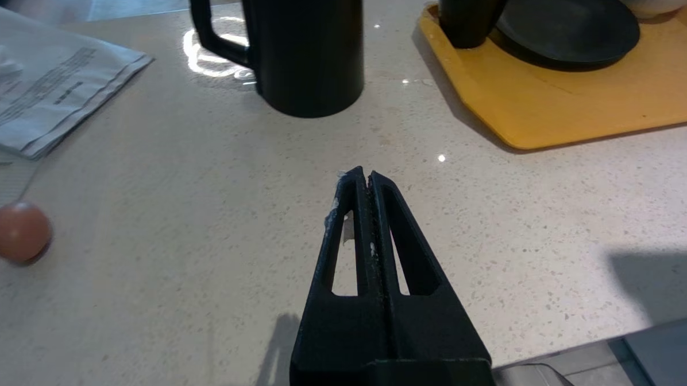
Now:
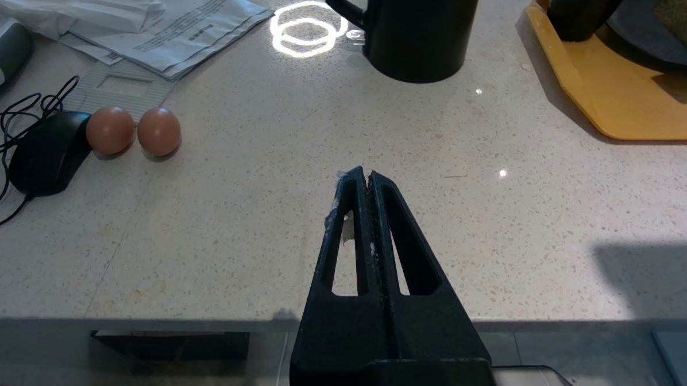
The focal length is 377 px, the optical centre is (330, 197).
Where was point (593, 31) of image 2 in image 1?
[485, 34]
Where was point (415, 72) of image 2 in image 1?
[313, 107]
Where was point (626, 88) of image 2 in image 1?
[525, 91]
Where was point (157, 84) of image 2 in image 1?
[17, 165]
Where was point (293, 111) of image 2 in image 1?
[185, 173]
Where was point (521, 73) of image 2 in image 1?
[423, 90]
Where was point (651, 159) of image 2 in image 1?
[558, 164]
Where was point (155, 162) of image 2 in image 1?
[21, 268]
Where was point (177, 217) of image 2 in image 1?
[54, 334]
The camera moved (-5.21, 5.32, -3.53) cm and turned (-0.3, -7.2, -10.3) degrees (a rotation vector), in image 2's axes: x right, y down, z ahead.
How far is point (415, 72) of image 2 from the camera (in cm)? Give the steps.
In image 1: (313, 107)
Lens distortion: small
Without the rotation = (313, 107) rotated by (0.3, 7.2, 10.3) degrees = (377, 107)
Parallax in x = 377 - 415 = -38 px
Pixels from centre = 377 - 330 = 47 px
Depth = (focal length * move right - pixels from centre * move ahead) / parallax = (377 * (-5.21) - 47 * (-3.53)) / (-38) = (-1964.17 - (-165.91)) / (-38) = -1798.26 / (-38) = 47.3 cm
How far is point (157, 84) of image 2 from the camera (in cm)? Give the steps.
In image 1: (17, 165)
Lens distortion: small
Without the rotation = (17, 165) rotated by (0.3, 7.2, 10.3) degrees = (99, 119)
Parallax in x = 99 - 157 = -58 px
Pixels from centre = 99 - 330 = -231 px
Depth = (focal length * move right - pixels from centre * move ahead) / parallax = (377 * (-5.21) - (-231) * (-3.53)) / (-58) = (-1964.17 - 815.43) / (-58) = -2779.6 / (-58) = 47.9 cm
